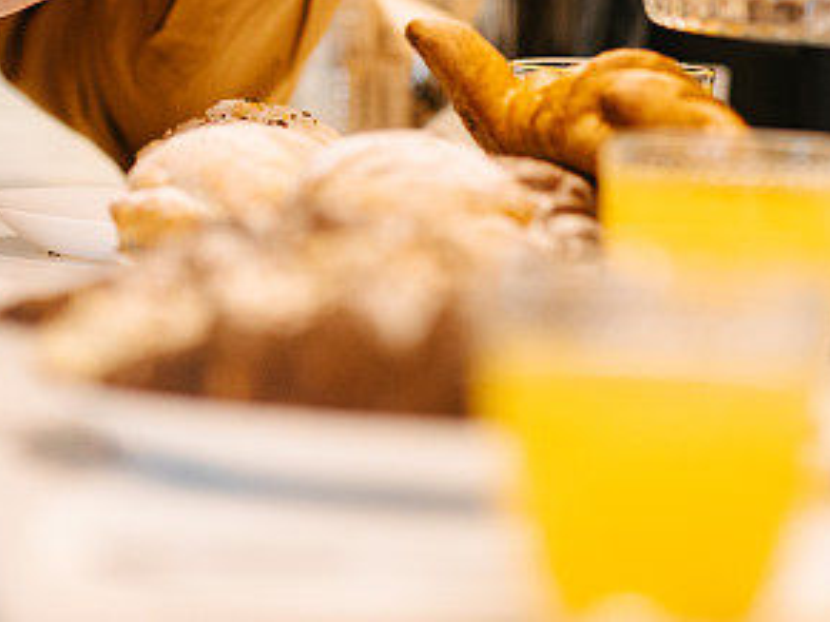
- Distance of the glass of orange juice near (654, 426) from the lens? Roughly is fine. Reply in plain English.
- Somewhere near 1018 millimeters.
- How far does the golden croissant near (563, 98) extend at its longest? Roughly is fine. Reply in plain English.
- Somewhere around 140 millimeters.
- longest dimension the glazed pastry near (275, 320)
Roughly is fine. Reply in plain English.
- Best guess, 162 millimeters.
